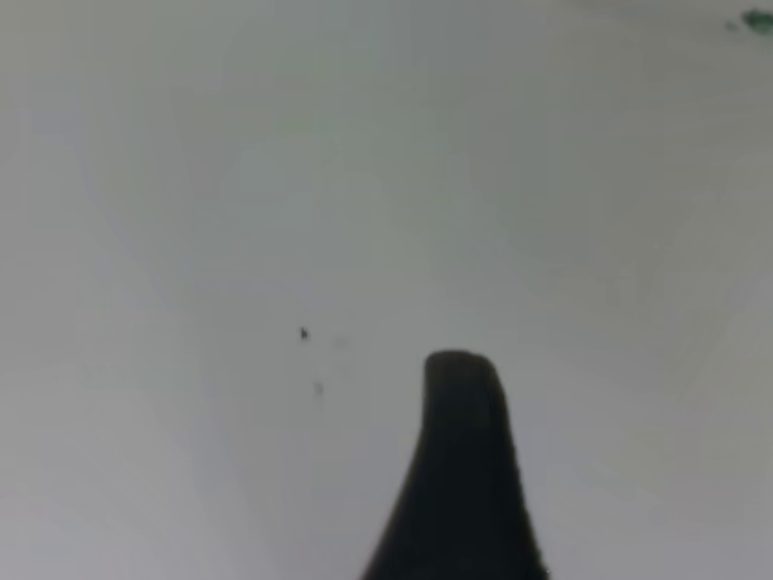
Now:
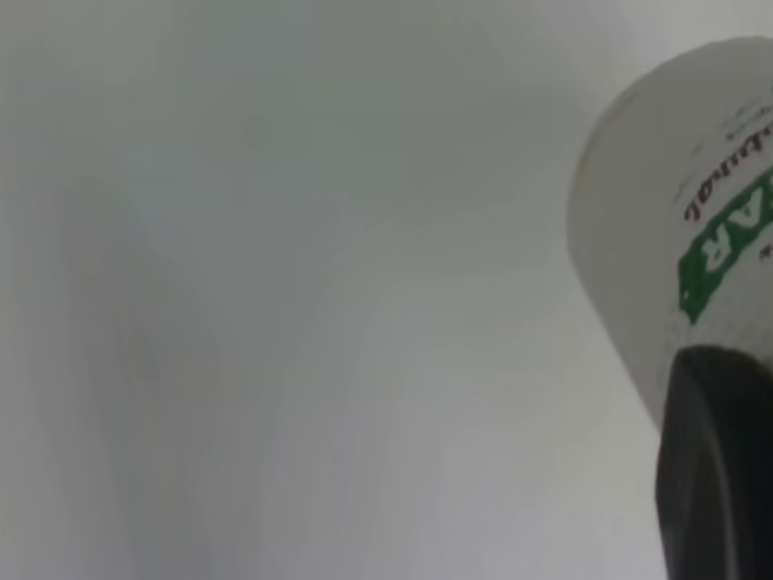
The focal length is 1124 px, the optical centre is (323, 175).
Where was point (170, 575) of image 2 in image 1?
[421, 122]
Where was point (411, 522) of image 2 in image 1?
[642, 83]
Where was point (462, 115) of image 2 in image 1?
out of view
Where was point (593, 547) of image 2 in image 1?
out of view
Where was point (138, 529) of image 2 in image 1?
[397, 81]
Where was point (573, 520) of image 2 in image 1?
out of view
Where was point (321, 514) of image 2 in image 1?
[558, 74]
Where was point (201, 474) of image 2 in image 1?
[454, 35]
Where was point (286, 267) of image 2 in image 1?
out of view
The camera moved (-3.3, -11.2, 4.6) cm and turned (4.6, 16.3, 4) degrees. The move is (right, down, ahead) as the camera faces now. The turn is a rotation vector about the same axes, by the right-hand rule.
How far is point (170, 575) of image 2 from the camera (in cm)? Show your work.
In image 1: (421, 122)
Lens distortion: small
Corrected for the turn = (421, 122) rotated by (-4.6, -16.3, -4) degrees = (97, 217)
Shift in y = 217 - 575 = -358 px
Pixels from centre = 217 - 175 = 42 px
Depth = (focal length * move down - pixels from centre * move ahead) / shift = (1124 * (-11.2) - 42 * 4.6) / (-358) = (-12588.8 - 193.2) / (-358) = -12782 / (-358) = 35.7 cm
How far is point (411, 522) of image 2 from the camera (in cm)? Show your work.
In image 1: (642, 83)
Lens distortion: small
Corrected for the turn = (642, 83) rotated by (-4.6, -16.3, -4) degrees = (310, 166)
Shift in y = 166 - 522 = -356 px
Pixels from centre = 166 - 175 = -9 px
Depth = (focal length * move down - pixels from centre * move ahead) / shift = (1124 * (-11.2) - (-9) * 4.6) / (-356) = (-12588.8 - (-41.4)) / (-356) = -12547.4 / (-356) = 35.2 cm
